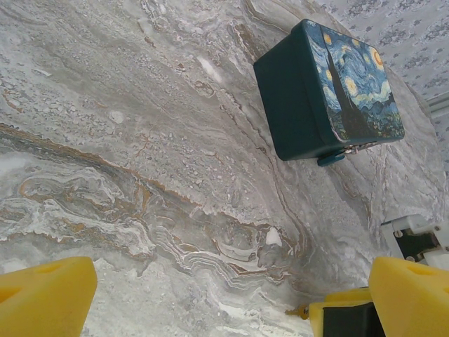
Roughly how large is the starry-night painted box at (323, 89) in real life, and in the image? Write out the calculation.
Physical span ≈ 15.3 cm
Edge pixels: (301, 22), (344, 153)
Span in the image = √((344 − 301)² + (153 − 22)²) = 138 px
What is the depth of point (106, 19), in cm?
22.4
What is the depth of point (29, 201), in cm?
16.2
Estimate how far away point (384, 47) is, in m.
0.596
